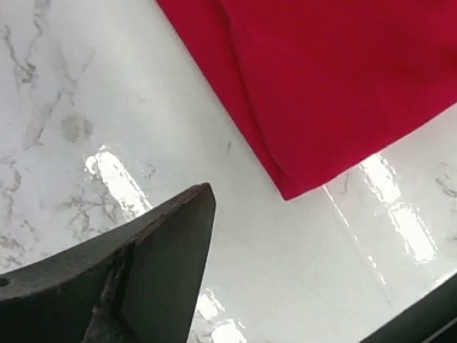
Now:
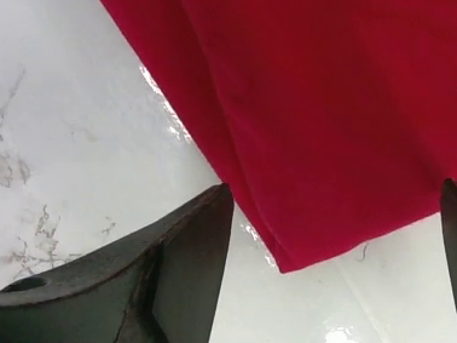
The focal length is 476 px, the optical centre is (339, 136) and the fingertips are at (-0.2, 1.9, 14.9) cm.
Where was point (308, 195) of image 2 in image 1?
[305, 129]
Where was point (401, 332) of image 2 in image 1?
[379, 255]
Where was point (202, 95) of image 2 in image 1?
[225, 63]
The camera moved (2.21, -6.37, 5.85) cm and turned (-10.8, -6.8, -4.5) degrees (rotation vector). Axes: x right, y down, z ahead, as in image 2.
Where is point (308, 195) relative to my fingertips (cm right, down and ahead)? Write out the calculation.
In image 1: (305, 129)
Lens distortion: small
Without the rotation = (305, 129) rotated by (10.8, 6.8, 4.5) degrees = (366, 38)
Parallax in y = 38 - 195 = -157 px
Pixels from centre = 38 - 136 = -98 px
Depth = (focal length * move down - pixels from centre * move ahead) / parallax = (476 * (-6.37) - (-98) * 5.85) / (-157) = (-3032.12 - (-573.3)) / (-157) = -2458.82 / (-157) = 15.7 cm
Right of the camera = (x - centre x) * depth / focal length = (308 - 339) * 15.7 / 476 = -1.0 cm
Down from the camera = (y - centre y) * depth / focal length = (195 - 136) * 15.7 / 476 = 1.9 cm
Offset = (right, down, depth) - fingertips = (-1.0, 1.9, 15.7) - (-0.2, 1.9, 14.9) = (-0.8, 0.0, 0.8) cm
Between the fingers? yes
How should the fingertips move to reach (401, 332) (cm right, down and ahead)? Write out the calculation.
In image 1: (379, 255)
Lens distortion: small
Without the rotation = (379, 255) rotated by (10.8, 6.8, 4.5) degrees = (429, 169)
Parallax in y = 169 - 332 = -163 px
Pixels from centre = 169 - 136 = 33 px
Depth = (focal length * move down - pixels from centre * move ahead) / parallax = (476 * (-6.37) - 33 * 5.85) / (-163) = (-3032.12 - 193.05) / (-163) = -3225.17 / (-163) = 19.8 cm
Right of the camera = (x - centre x) * depth / focal length = (401 - 339) * 19.8 / 476 = 2.6 cm
Down from the camera = (y - centre y) * depth / focal length = (332 - 136) * 19.8 / 476 = 8.2 cm
Offset = (right, down, depth) - fingertips = (2.6, 8.2, 19.8) - (-0.2, 1.9, 14.9) = (2.8, 6.3, 4.9) cm
Between the fingers? no
